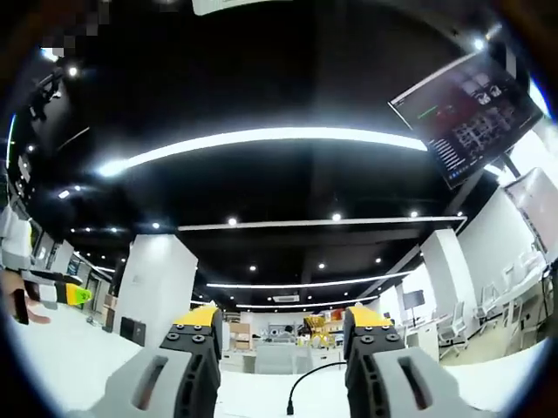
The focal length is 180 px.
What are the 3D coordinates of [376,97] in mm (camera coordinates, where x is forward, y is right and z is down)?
(1514, 1057, -1381)

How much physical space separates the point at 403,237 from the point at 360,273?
2.260m

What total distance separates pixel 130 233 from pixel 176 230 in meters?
1.420

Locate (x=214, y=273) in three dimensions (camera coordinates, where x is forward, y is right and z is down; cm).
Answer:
(513.8, -204.3, 160.0)

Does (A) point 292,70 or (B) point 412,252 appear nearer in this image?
(A) point 292,70

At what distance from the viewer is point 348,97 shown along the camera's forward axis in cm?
158.1

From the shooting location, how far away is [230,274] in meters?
5.116

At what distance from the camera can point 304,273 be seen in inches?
198.21

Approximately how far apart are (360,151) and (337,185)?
0.671 meters

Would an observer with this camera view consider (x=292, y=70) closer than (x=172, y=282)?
Yes

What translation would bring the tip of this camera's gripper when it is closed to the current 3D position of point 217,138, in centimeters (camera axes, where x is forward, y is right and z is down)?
(141.9, -62.1, -84.6)

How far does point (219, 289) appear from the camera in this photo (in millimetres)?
5239

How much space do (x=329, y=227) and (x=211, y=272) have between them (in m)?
3.650

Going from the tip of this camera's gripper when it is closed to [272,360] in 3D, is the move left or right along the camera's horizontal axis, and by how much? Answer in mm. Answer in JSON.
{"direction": "left", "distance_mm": 84}

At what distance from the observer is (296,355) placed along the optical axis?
3.843 ft

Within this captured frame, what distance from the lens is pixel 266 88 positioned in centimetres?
155.2

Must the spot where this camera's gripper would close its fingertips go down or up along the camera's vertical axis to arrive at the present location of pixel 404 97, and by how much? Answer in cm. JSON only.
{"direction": "up", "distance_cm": 46.8}

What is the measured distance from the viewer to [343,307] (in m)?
5.628

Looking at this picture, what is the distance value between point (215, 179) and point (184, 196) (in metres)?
0.758

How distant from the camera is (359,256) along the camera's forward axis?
4391 mm

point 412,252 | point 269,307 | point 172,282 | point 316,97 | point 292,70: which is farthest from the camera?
point 269,307

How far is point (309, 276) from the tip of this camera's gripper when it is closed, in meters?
5.398

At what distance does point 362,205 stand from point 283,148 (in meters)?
1.730

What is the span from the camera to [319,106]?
67.00 inches

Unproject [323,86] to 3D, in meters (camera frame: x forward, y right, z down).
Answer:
(1.503, 0.430, -1.402)

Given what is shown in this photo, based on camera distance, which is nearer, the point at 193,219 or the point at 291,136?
the point at 291,136

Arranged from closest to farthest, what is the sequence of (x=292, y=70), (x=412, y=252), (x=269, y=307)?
(x=292, y=70) < (x=412, y=252) < (x=269, y=307)
